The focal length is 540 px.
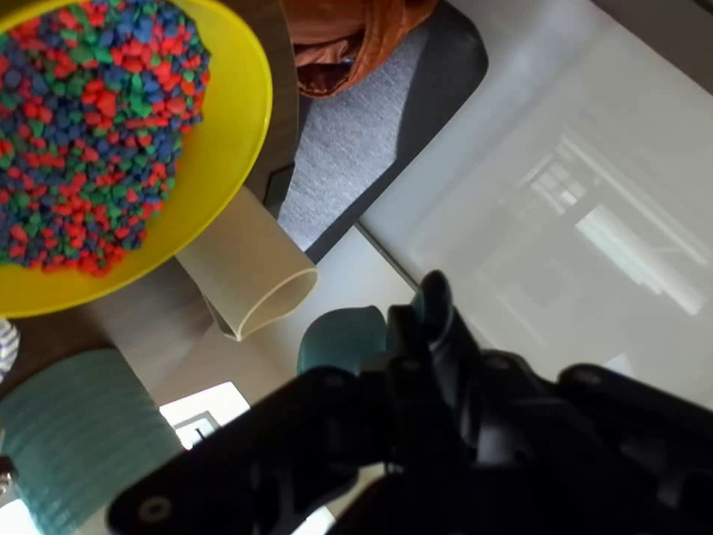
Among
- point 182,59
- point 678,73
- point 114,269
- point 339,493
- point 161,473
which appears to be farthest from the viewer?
point 678,73

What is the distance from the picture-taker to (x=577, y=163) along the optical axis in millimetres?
1599

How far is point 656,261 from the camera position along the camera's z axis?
1.533 metres

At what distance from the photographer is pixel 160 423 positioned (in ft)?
1.689

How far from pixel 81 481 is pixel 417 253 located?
1537mm

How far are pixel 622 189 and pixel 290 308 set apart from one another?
1361 mm

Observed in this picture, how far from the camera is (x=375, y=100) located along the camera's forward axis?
1581mm

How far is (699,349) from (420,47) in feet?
3.626

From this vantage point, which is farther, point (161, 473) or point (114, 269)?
point (114, 269)

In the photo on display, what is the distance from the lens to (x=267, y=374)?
72.59 inches

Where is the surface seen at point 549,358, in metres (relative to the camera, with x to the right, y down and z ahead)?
(0.594, 0.282, 1.717)

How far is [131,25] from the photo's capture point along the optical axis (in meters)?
0.224

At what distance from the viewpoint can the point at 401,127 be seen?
166.0 cm

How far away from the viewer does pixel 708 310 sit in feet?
4.865

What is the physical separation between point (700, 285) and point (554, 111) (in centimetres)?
61.4

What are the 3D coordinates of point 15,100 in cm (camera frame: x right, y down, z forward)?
(-14.6, -7.1, 22.6)

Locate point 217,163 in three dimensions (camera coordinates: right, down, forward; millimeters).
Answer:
(-81, -61, 313)

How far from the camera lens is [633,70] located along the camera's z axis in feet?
4.878

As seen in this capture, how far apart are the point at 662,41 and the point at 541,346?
35.17 inches

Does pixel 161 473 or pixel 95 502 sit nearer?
pixel 161 473

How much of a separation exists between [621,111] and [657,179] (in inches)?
8.20

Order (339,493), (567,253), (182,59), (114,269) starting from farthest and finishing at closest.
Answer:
(567,253) > (114,269) > (182,59) > (339,493)

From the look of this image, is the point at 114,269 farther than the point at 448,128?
No
